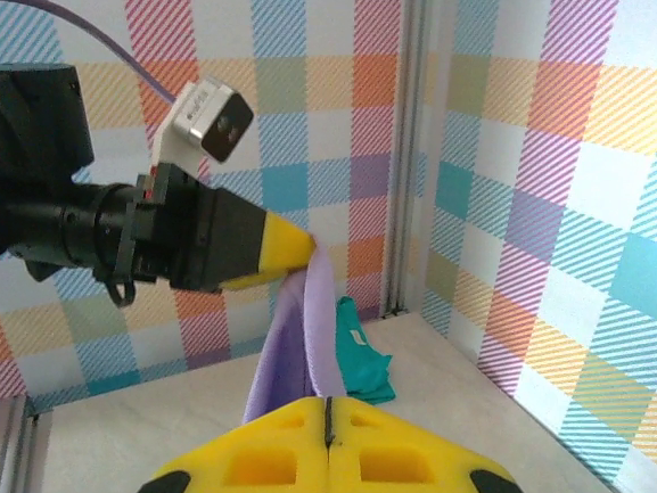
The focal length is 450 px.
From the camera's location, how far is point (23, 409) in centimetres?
70.7

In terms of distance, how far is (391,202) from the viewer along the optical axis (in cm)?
91.0

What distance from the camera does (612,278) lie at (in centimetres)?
55.2

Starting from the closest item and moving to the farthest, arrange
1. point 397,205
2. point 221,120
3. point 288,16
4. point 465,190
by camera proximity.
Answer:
point 221,120 → point 288,16 → point 465,190 → point 397,205

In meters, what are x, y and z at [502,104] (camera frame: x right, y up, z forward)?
(0.254, 0.208, 0.657)

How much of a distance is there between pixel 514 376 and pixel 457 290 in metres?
0.18

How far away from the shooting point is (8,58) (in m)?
0.56

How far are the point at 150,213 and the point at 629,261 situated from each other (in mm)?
539

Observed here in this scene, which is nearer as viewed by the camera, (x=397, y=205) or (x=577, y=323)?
(x=577, y=323)

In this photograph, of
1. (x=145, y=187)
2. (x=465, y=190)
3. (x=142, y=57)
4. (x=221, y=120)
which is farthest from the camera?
(x=465, y=190)

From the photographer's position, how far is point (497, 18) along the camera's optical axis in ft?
2.09

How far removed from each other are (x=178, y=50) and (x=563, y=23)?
1.668 ft

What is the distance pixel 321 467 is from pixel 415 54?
818 mm

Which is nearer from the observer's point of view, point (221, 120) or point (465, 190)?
point (221, 120)

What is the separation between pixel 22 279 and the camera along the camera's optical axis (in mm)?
661

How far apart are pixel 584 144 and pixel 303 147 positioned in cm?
42.7

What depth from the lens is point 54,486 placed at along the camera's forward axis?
584 mm

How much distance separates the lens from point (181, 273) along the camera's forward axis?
25.7cm

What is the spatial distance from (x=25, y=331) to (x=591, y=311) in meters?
0.83

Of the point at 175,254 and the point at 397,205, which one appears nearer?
the point at 175,254

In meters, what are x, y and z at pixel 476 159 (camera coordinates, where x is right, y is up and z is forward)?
(0.238, 0.139, 0.725)

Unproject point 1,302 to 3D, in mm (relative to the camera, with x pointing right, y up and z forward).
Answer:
(-494, -84, 660)

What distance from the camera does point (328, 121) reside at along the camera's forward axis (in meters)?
0.78
